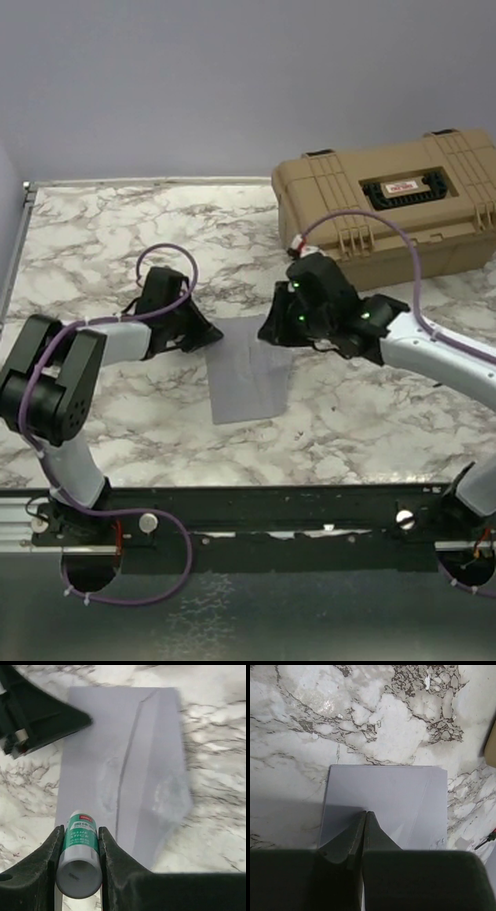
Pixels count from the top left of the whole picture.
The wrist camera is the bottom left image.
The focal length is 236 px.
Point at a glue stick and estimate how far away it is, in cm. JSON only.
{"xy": [79, 853], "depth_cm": 10.0}
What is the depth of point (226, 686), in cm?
21.7
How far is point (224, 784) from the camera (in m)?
0.23
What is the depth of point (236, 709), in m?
0.22
